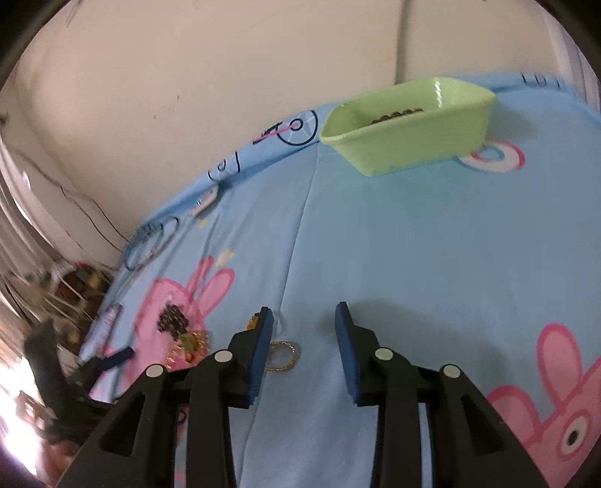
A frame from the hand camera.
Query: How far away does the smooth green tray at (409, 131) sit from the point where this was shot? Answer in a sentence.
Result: It's 0.147 m away.
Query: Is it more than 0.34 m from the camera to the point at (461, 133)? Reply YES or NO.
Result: NO
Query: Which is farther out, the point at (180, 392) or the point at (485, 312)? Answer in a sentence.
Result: It would be the point at (485, 312).
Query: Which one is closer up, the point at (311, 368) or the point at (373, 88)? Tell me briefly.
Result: The point at (311, 368), I think.
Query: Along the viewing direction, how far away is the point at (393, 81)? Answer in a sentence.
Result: It's about 0.254 m away.
